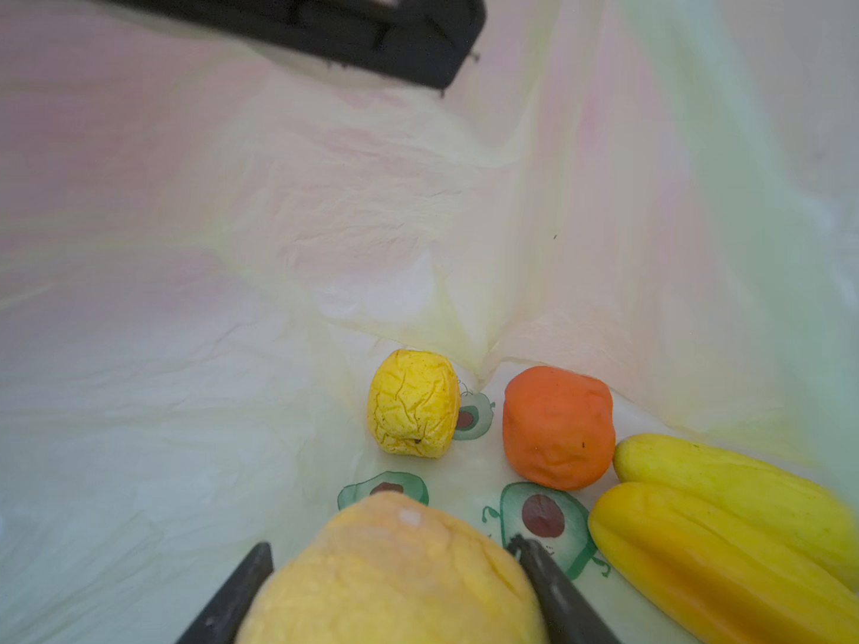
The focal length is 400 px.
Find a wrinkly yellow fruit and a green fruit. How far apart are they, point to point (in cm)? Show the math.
Wrinkly yellow fruit: at (397, 617), depth ≈ 6.5 cm
Green fruit: at (405, 482), depth ≈ 27.0 cm
Offset across the image ≈ 5.1 cm
Depth offset = 27.0 − 6.5 = 20.5 cm
Total distance = √(offset across the image² + depth offset²) = √(5.1² + 20.5²) = 21.1 cm
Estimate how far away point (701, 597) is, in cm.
18.7
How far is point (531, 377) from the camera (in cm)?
27.3
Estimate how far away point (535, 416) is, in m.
0.251
